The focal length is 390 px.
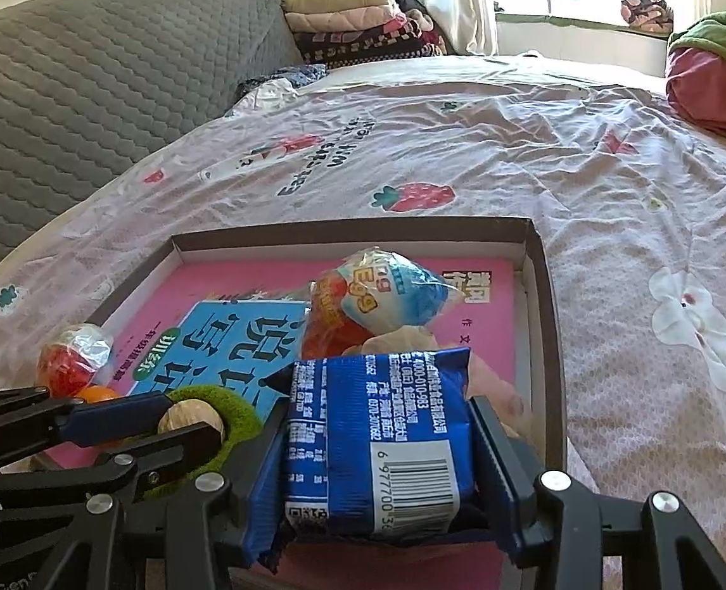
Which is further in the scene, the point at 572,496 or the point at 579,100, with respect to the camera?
the point at 579,100

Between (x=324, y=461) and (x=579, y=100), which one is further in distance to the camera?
(x=579, y=100)

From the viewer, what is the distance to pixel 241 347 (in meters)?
0.225

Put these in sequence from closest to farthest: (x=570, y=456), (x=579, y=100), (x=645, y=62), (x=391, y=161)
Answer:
(x=570, y=456)
(x=391, y=161)
(x=579, y=100)
(x=645, y=62)

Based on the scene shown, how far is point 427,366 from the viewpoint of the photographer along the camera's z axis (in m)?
0.112

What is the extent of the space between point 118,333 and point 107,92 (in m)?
0.815

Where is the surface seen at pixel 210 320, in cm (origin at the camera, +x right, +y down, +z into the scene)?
(-10.7, 1.7, 25.8)

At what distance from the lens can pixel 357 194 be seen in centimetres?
37.2

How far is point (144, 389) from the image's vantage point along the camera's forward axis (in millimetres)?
215

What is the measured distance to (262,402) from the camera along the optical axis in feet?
0.621

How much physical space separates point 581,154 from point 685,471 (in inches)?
14.42

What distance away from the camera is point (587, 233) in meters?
0.260

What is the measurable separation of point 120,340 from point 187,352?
0.262 ft

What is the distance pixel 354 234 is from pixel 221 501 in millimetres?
220

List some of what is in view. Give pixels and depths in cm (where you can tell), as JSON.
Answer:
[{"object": "pink strawberry-print bedsheet", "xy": [610, 218], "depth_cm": 26.9}, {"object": "grey quilted headboard", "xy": [40, 104]}, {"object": "blue snack packet", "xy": [382, 446], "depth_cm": 9.6}]

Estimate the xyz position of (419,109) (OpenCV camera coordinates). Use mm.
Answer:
(87, -297, 565)

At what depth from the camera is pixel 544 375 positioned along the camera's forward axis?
0.152m

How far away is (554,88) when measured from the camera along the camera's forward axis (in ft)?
1.970
